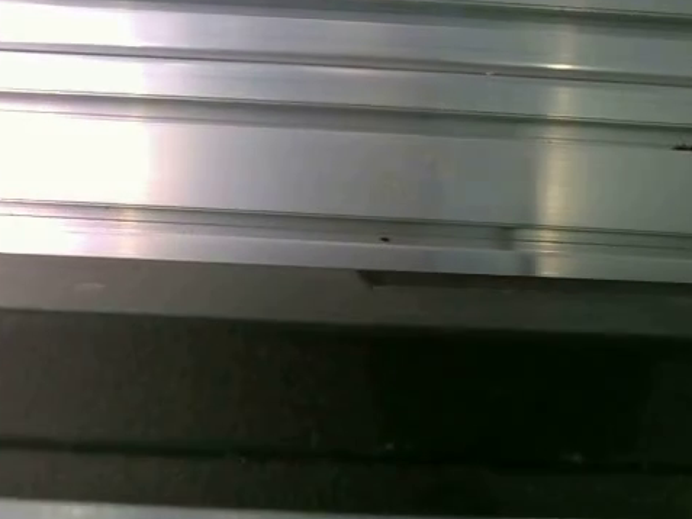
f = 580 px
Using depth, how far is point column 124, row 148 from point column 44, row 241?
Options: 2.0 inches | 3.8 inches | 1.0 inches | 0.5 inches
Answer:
2.0 inches
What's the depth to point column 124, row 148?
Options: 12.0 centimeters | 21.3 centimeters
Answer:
21.3 centimeters
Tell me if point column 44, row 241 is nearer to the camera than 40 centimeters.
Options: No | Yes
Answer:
Yes
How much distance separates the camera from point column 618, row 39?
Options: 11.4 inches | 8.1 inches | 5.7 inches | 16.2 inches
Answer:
8.1 inches
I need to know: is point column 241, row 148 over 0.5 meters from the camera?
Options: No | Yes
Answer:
No
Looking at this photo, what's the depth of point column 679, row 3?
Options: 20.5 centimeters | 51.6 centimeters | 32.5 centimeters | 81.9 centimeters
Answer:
20.5 centimeters
